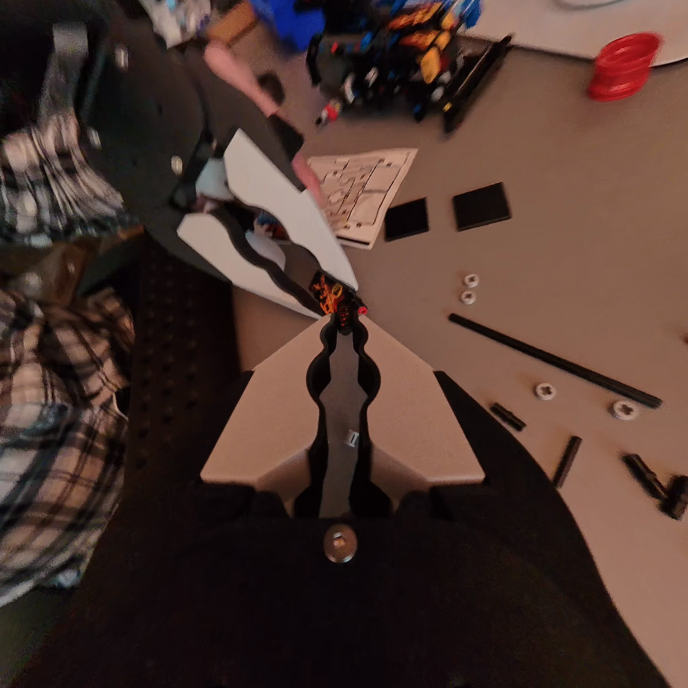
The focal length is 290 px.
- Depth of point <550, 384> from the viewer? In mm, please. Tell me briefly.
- Measured from the camera, point <550, 384> is 137 mm away.
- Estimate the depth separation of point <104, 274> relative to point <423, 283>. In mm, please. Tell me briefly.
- The front-to-back separation from point <423, 283> back to point <104, 274> is 353 mm.
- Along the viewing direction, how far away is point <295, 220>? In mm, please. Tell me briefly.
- From the viewpoint of this photo, point <295, 220> is 162 mm away.
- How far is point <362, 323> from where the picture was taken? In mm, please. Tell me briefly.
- Point <362, 323> has a depth from the camera of 122 mm.
